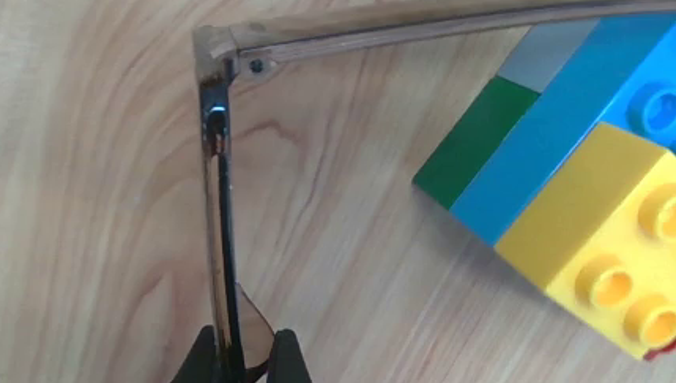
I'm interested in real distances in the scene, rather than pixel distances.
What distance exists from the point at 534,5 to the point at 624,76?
0.103ft

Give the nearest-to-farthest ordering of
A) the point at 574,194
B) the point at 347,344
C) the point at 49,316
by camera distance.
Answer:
the point at 574,194 < the point at 49,316 < the point at 347,344

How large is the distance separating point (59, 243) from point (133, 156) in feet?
0.087

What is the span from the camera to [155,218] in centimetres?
15.4

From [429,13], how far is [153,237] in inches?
3.15

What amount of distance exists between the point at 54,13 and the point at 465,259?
0.391ft

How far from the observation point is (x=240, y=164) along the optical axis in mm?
157

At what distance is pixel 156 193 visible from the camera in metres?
0.152

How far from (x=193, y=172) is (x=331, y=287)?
4.9 centimetres

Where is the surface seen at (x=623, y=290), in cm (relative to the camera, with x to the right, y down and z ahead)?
(5.1, 1.8, 12.5)

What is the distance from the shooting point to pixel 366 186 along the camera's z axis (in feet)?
0.557

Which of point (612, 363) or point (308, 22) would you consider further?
point (612, 363)

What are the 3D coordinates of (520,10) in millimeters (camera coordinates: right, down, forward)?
(40, -39, 157)

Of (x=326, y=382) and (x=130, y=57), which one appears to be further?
(x=326, y=382)

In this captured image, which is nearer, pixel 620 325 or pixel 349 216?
pixel 620 325

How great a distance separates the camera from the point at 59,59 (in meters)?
0.135

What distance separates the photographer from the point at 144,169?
149 millimetres

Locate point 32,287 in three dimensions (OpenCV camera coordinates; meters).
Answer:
(-0.071, 0.022, 0.150)

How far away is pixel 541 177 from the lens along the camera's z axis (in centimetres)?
13.6

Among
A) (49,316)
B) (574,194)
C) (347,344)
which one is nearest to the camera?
(574,194)

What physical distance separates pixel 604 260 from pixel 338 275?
7.2 cm

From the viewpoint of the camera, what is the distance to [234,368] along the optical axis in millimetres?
117

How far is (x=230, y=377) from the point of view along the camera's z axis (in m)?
0.113
